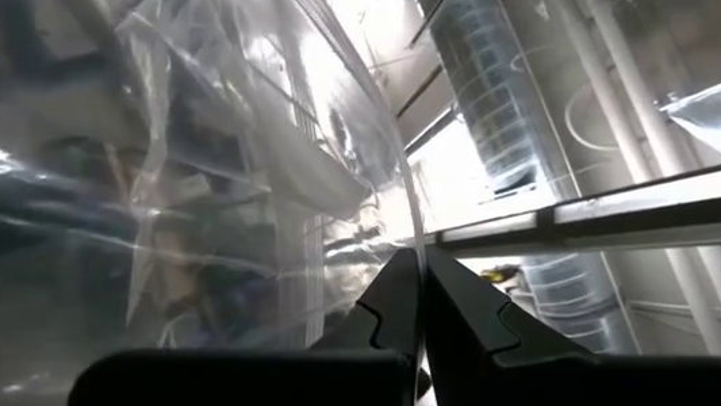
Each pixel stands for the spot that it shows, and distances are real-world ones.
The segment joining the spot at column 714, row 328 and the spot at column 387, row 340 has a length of 262.1 cm.
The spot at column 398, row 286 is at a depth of 8.2 cm.
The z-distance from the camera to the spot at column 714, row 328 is 200.4 cm.
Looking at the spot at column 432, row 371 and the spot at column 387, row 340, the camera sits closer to the spot at column 387, row 340.
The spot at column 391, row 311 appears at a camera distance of 7.1 cm.
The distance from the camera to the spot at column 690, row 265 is 204.2 cm.
